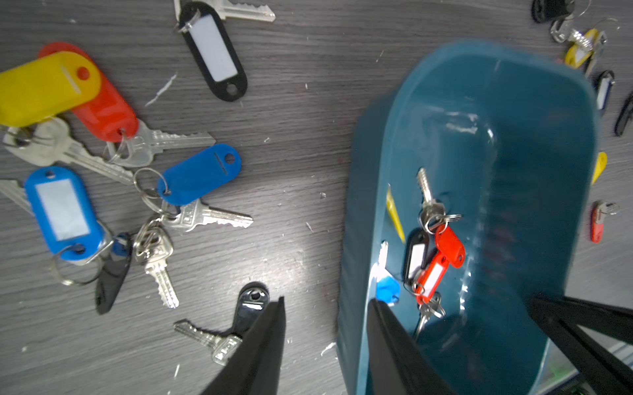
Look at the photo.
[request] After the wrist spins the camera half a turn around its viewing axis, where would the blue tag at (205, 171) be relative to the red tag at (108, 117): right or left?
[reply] Left.
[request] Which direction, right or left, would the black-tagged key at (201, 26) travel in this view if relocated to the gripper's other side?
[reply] Right.
